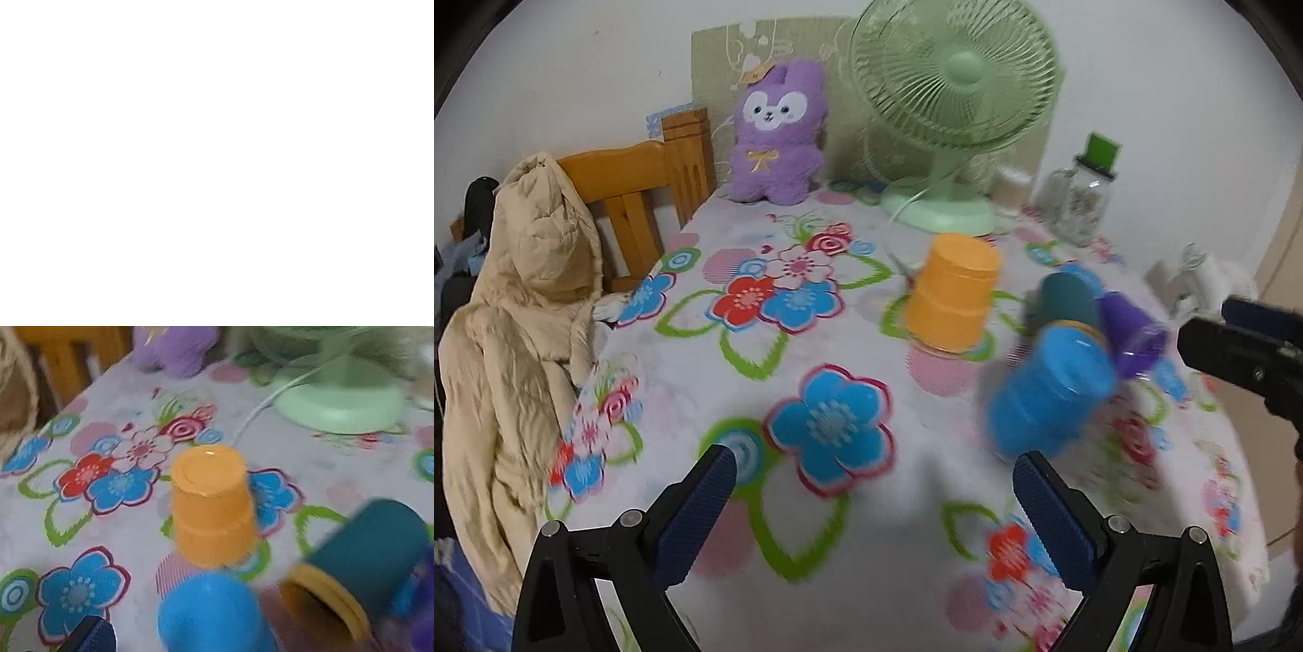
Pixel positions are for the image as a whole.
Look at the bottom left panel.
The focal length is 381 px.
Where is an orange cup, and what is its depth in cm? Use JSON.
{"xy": [213, 505], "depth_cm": 24.7}
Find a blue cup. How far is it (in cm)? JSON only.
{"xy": [216, 638], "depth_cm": 17.4}
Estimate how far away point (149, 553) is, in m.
0.30
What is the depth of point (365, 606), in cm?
21.8
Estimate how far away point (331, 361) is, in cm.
41.5
